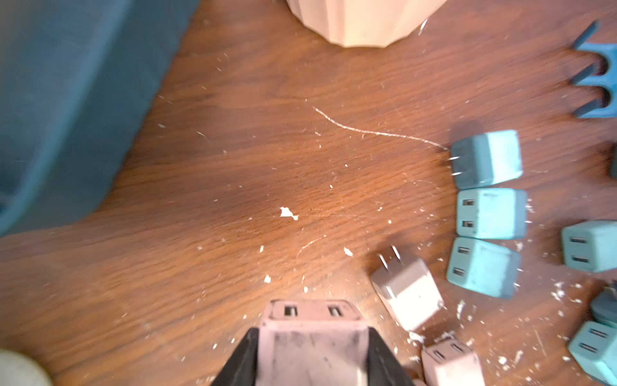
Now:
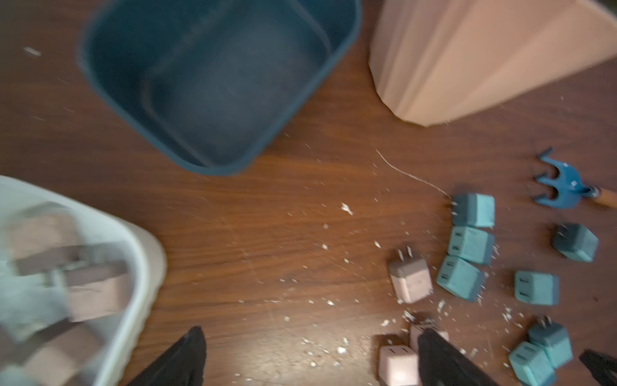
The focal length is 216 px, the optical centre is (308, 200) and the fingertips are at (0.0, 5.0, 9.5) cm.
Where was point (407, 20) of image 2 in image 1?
out of view
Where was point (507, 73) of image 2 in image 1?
out of view
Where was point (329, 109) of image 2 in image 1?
[220, 62]
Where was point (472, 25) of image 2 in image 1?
out of view
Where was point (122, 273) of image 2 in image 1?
out of view
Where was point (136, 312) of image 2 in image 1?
out of view
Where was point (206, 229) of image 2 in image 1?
[74, 308]
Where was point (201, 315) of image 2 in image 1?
out of view
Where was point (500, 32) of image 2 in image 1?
out of view
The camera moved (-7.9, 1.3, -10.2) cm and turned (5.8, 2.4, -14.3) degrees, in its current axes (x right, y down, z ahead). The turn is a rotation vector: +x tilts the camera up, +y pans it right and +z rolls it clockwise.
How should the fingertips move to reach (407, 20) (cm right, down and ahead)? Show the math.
Same point in image 1: out of view, so can't triangulate
Depth by eye ~ 20.1 cm
Right of the camera ~ 9.2 cm
Down from the camera ~ -15.8 cm
From the fingertips = (right, down, depth) - fingertips = (9.2, -15.8, 20.1) - (0.0, 5.0, 9.5) = (9.2, -20.8, 10.6) cm
Would closing now pinch that exact spot? no
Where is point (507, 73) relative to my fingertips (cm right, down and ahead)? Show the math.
Same point in image 1: out of view, so can't triangulate
Depth by eye ~ 18.4 cm
Right of the camera ~ 17.0 cm
Down from the camera ~ -10.2 cm
From the fingertips = (right, down, depth) - fingertips = (17.0, -10.2, 18.4) - (0.0, 5.0, 9.5) = (17.0, -15.2, 8.9) cm
Would closing now pinch that exact spot? no
